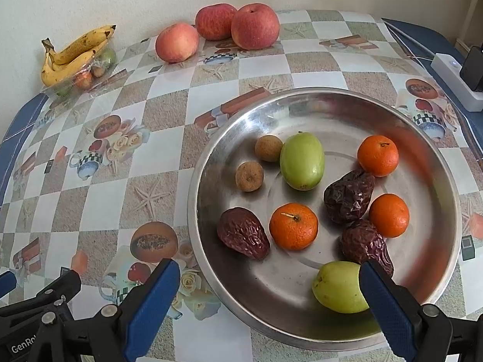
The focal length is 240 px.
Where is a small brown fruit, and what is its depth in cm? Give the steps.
Pixel: (250, 175)
Endpoints: (249, 161), (249, 191)
Size in pixels = 191 − 161 = 30 px
True size ≈ 2.6 cm
Depth = focal length × true size / size in pixels = 240 × 2.6 / 30 = 20.8 cm
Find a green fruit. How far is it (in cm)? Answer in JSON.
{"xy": [336, 290], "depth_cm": 14.5}
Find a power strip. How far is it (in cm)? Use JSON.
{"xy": [448, 68], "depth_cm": 25.9}
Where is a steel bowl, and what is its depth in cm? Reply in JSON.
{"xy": [269, 294], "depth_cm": 17.2}
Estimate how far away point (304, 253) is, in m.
0.19
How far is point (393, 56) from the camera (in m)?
0.30
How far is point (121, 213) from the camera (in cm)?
21.8
